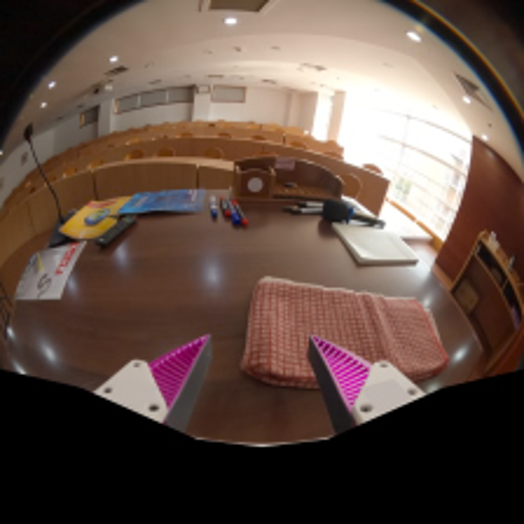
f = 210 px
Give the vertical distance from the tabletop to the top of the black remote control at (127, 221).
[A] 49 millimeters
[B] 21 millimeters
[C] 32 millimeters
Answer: B
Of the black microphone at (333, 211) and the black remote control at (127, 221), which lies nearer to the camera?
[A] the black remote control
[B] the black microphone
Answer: A
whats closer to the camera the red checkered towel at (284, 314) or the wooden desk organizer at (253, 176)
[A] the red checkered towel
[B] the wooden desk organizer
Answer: A
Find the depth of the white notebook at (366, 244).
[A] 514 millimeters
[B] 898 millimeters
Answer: A
